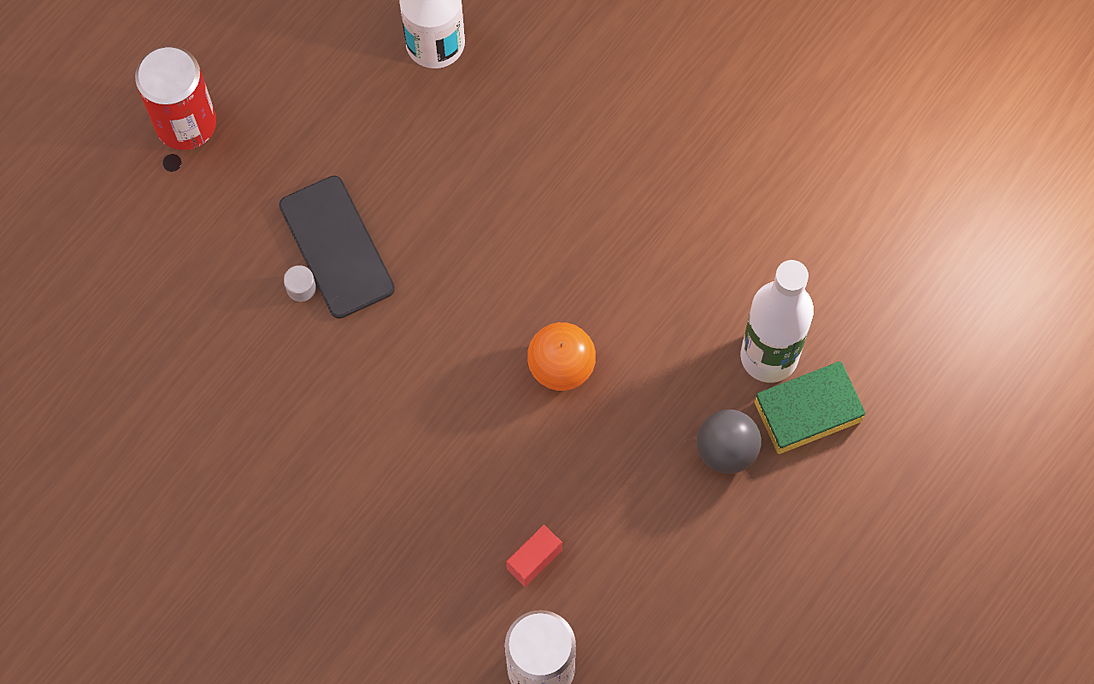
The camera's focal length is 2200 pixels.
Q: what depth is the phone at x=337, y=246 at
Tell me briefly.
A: Roughly 2.29 m.
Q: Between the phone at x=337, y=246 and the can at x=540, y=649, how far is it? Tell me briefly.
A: Best guess: 0.51 m.
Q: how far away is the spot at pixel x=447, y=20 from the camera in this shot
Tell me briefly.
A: Maybe 2.28 m.
